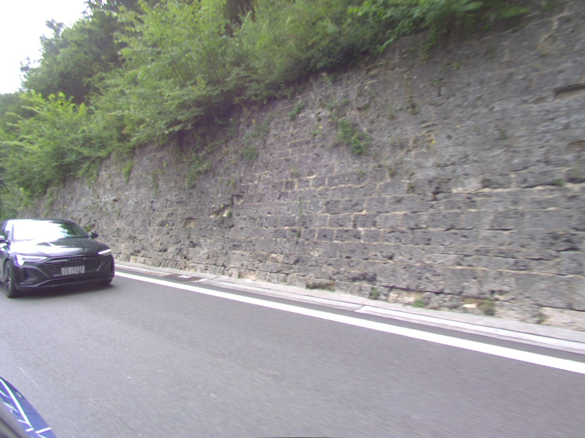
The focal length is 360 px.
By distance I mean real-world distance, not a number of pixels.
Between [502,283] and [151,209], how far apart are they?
1132cm

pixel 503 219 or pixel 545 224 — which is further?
pixel 503 219

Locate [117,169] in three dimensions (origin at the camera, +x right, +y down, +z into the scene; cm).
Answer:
(-758, -209, 1602)

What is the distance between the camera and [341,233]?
7.14 m

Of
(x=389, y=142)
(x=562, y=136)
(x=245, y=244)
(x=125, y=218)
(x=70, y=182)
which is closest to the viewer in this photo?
(x=562, y=136)

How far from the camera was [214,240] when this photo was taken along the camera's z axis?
9.85m

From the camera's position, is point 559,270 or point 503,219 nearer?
point 559,270

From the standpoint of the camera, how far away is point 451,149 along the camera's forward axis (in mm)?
6006

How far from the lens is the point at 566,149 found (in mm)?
4937

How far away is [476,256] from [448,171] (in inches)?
59.0

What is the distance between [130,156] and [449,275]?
13.7 meters

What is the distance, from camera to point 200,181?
11167 mm

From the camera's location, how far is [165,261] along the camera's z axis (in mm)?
11332

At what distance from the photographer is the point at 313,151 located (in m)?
8.19

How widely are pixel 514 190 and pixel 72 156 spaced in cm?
1965

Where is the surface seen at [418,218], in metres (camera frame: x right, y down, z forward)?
(2.15, 0.00, 6.14)

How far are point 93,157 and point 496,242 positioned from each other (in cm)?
1739

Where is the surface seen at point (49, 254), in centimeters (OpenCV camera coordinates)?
(-585, 85, 897)

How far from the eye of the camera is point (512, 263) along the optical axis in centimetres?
503

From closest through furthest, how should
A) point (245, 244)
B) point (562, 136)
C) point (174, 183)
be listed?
point (562, 136), point (245, 244), point (174, 183)

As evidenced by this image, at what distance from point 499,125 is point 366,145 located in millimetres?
2358

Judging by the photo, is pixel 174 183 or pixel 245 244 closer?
pixel 245 244

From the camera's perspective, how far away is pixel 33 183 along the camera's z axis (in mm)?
23133
